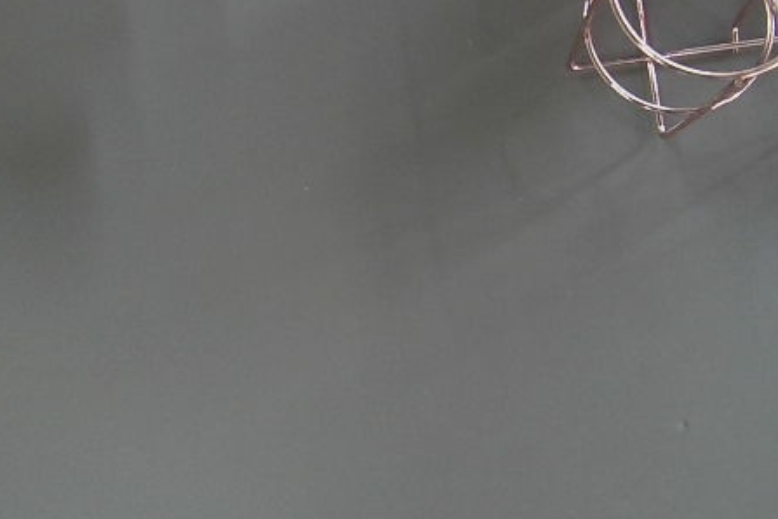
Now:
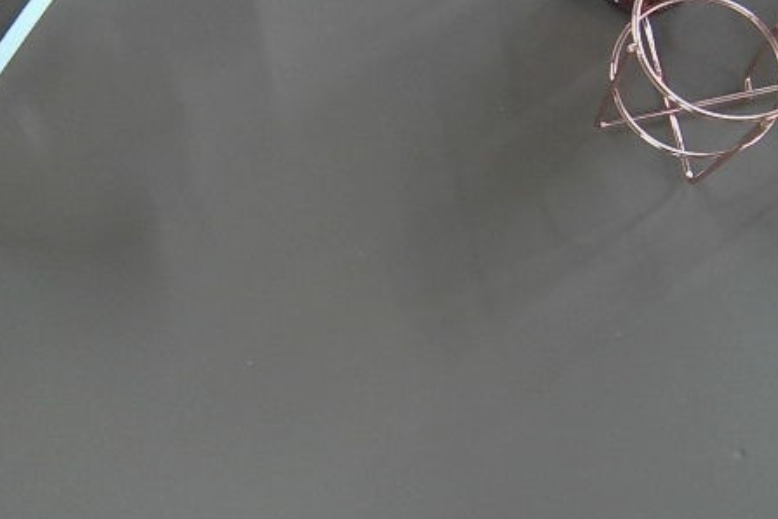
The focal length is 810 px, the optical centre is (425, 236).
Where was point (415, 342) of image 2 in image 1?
[357, 285]
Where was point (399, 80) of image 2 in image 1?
[360, 3]
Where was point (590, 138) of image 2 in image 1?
[561, 81]
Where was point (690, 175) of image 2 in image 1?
[662, 129]
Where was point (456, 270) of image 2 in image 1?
[406, 213]
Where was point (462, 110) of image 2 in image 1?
[425, 41]
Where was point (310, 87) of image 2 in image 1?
[264, 4]
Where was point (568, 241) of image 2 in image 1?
[526, 190]
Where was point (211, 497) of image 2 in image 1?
[135, 430]
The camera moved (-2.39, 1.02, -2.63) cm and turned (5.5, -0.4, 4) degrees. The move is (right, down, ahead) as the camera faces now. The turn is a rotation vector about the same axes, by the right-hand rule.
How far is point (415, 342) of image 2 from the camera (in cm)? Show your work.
Match in image 1: (357, 285)
Lens distortion: small
Corrected for the turn = (357, 285) rotated by (-5.5, 0.4, -4) degrees = (368, 368)
Disparity in x = 368 - 415 = -47 px
Pixels from centre = 368 - 425 = -57 px
Depth = (focal length * move right - pixels from centre * move ahead) / disparity = (810 * (-2.39) - (-57) * (-2.63)) / (-47) = (-1935.9 - 149.91) / (-47) = -2085.81 / (-47) = 44.4 cm
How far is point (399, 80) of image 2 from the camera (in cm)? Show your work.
Match in image 1: (360, 3)
Lens distortion: small
Corrected for the turn = (360, 3) rotated by (-5.5, 0.4, -4) degrees = (354, 90)
Disparity in x = 354 - 399 = -45 px
Pixels from centre = 354 - 425 = -71 px
Depth = (focal length * move right - pixels from centre * move ahead) / disparity = (810 * (-2.39) - (-71) * (-2.63)) / (-45) = (-1935.9 - 186.73) / (-45) = -2122.63 / (-45) = 47.2 cm
